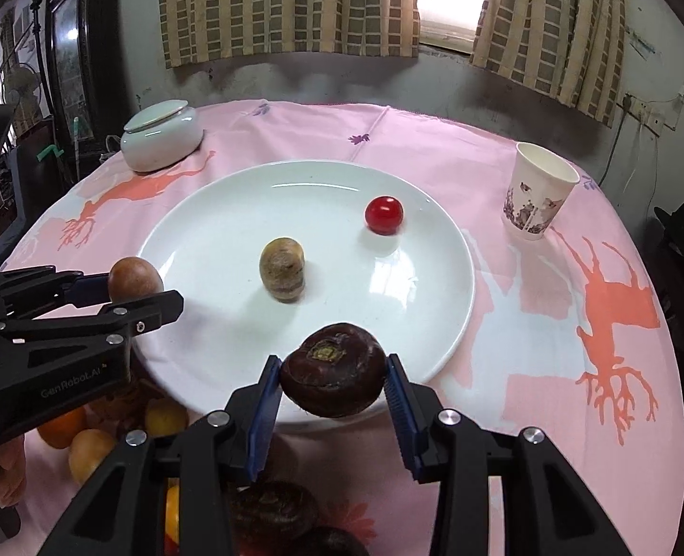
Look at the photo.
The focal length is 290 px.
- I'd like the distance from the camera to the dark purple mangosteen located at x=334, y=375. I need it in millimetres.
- Maybe 100 millimetres.
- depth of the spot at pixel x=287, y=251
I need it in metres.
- About 0.181 metres.
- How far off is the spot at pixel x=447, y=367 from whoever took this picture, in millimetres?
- Approximately 174 millimetres.
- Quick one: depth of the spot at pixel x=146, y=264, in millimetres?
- Depth: 140 millimetres.
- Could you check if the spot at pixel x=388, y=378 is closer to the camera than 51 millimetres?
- No.
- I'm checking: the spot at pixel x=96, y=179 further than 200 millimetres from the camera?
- Yes.
